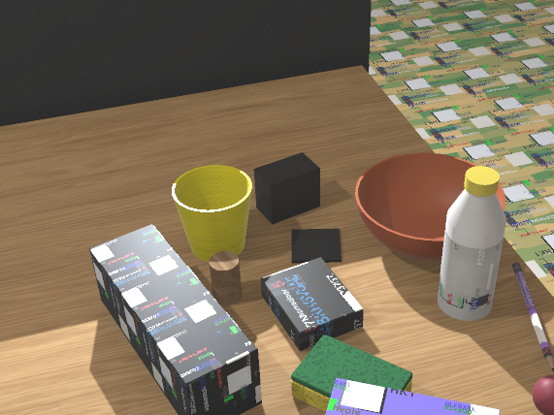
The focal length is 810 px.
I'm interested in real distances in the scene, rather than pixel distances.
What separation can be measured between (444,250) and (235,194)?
0.248 m

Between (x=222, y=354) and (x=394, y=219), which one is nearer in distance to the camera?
(x=222, y=354)

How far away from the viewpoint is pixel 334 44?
1204 millimetres

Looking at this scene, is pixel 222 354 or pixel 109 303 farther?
pixel 109 303

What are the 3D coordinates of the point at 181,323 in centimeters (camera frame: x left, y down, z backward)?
(8.4, 10.2, -71.1)

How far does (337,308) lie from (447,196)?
234 millimetres

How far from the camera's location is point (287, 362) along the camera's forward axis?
2.507ft

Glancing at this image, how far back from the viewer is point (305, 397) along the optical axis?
718mm

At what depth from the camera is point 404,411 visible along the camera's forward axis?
2.019ft

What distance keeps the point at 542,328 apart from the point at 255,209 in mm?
352

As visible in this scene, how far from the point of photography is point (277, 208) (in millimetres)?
922

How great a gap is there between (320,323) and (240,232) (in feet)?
0.504

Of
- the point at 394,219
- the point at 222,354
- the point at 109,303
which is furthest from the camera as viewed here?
the point at 394,219

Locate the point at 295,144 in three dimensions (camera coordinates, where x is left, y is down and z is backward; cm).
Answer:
(-2.4, -8.3, -106.6)

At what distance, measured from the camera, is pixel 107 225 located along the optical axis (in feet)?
3.093

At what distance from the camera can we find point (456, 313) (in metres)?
0.797

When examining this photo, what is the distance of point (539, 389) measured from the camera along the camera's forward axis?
69.0 cm

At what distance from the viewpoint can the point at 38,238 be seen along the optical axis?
36.56 inches

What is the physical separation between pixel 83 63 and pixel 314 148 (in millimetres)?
342

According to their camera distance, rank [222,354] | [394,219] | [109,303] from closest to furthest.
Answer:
[222,354] → [109,303] → [394,219]

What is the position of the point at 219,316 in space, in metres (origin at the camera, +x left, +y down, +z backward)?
(0.051, 0.097, -0.716)

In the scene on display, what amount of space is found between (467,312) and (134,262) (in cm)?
32.9
